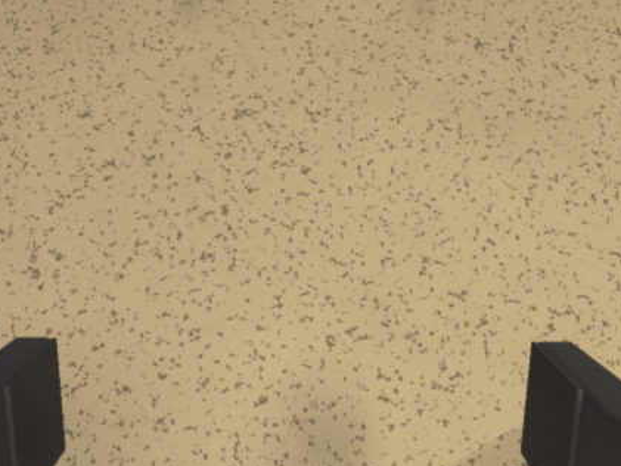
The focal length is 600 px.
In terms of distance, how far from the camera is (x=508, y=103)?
28.7cm

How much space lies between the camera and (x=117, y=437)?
0.721ft

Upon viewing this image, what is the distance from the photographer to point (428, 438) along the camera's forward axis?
0.736 feet

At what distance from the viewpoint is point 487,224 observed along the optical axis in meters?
0.261

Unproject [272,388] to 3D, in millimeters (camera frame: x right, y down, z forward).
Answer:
(-15, 59, 229)

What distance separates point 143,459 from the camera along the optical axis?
0.217m

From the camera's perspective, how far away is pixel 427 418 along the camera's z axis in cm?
22.7

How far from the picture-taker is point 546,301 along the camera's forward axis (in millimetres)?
248

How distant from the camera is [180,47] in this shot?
293mm

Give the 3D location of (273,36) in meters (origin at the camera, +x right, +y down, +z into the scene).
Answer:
(-0.018, -0.097, 0.298)

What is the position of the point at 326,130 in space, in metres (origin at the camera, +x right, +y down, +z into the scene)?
(0.007, -0.047, 0.277)

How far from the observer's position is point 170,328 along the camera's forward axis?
0.778ft
